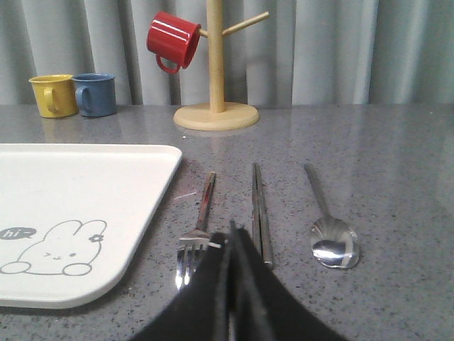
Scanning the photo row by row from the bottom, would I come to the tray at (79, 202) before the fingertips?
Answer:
No.
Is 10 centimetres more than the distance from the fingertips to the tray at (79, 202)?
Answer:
No.
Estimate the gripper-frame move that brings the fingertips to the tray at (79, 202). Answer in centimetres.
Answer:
Left: 14.6 centimetres / down: 8.7 centimetres / forward: 20.8 centimetres.
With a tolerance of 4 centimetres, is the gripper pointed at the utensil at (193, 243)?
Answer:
No.
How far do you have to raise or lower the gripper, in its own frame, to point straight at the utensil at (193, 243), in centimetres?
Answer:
Down: 8.5 centimetres.
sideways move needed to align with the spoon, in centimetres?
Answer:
Right: 8.2 centimetres.
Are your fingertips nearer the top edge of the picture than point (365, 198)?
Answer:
No.
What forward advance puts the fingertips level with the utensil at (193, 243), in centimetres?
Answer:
About 13.7 centimetres.
